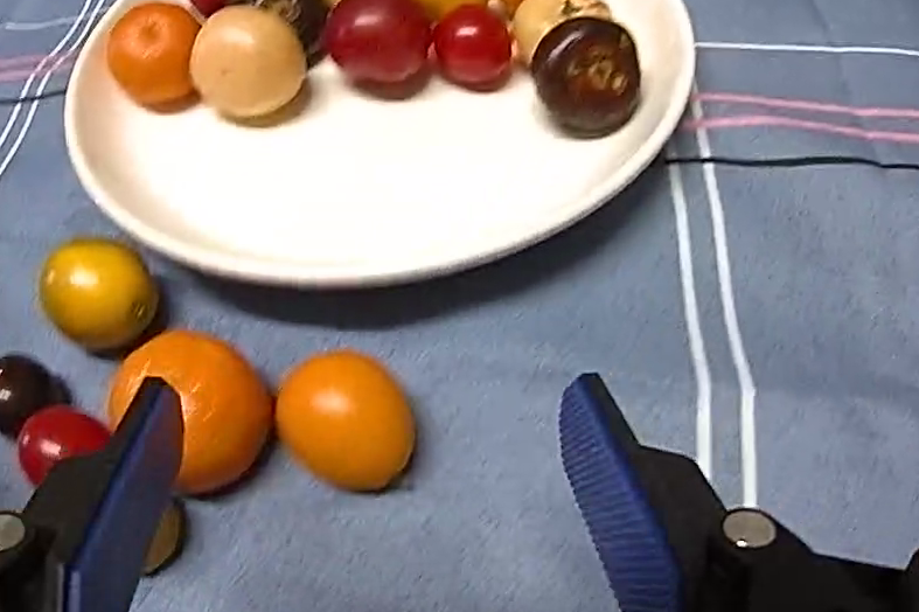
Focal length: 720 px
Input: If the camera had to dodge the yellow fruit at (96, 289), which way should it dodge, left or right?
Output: Right.
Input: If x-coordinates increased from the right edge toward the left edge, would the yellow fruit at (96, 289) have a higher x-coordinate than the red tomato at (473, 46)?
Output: Yes.
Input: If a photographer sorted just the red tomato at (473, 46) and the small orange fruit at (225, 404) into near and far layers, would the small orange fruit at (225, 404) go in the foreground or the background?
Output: The foreground.
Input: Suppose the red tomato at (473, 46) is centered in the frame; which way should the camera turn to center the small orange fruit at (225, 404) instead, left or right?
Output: Left.
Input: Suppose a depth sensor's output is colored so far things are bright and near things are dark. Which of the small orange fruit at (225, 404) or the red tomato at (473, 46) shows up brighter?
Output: The red tomato.
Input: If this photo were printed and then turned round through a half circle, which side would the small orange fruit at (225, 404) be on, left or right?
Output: Right.
